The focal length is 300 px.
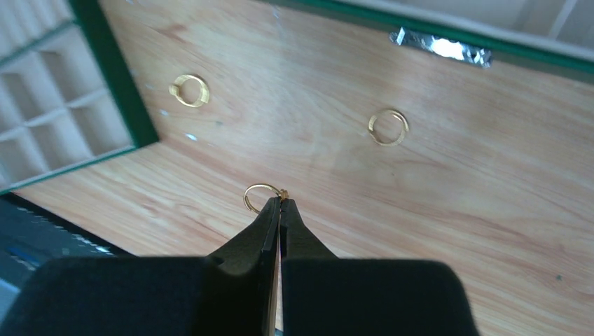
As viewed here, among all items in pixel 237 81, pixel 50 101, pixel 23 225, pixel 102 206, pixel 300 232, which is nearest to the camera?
pixel 300 232

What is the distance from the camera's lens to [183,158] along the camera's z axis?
22.6 centimetres

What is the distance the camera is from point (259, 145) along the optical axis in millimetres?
206

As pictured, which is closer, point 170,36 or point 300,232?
point 300,232

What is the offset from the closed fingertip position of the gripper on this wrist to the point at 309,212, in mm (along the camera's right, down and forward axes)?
(17, 13, 63)

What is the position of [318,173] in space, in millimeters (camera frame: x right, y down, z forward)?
(16, 5, 201)

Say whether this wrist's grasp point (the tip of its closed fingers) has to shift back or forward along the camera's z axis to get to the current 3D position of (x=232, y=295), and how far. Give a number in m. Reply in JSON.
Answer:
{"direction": "back", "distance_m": 0.103}

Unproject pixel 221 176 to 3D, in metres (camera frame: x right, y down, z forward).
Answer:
(-0.053, 0.007, 0.223)

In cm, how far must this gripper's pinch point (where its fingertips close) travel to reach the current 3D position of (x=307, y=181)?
5.9

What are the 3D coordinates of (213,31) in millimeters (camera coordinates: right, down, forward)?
(-50, -84, 188)

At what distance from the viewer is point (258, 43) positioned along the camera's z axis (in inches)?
7.19

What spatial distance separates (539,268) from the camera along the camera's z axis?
0.182 m

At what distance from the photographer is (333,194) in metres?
0.203

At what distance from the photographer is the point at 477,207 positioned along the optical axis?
0.591 ft

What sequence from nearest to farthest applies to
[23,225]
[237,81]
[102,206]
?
[237,81], [102,206], [23,225]

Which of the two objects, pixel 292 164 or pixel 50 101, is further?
pixel 50 101

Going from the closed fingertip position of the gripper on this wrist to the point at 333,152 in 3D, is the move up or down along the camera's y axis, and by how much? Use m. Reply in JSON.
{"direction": "up", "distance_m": 0.028}

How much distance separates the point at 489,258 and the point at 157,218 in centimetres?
24.9

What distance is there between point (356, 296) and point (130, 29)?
233mm

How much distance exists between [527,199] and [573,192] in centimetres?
2.1

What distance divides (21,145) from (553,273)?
1.330 feet

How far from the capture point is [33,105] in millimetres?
237

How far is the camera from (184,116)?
214 mm

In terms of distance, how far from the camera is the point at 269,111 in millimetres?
196

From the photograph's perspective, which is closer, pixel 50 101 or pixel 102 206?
pixel 50 101

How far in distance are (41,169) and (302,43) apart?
249mm

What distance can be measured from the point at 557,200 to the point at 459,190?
50 mm
